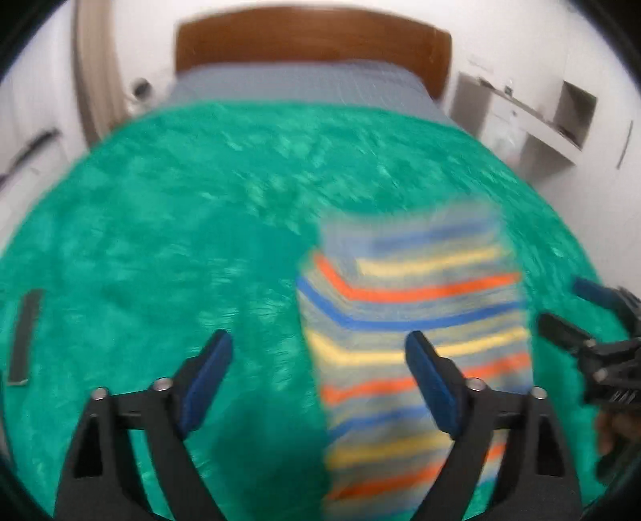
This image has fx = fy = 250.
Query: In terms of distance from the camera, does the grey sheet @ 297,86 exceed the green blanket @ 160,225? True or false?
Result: True
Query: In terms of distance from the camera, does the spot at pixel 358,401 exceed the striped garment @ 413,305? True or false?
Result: False
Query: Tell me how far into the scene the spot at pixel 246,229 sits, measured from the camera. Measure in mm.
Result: Approximately 278 millimetres.
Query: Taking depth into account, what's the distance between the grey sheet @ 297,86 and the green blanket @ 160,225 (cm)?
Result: Just about 99.7 centimetres.
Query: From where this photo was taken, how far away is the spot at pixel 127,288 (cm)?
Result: I'd say 20.8 centimetres.
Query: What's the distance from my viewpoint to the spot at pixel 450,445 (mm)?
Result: Approximately 126 millimetres.
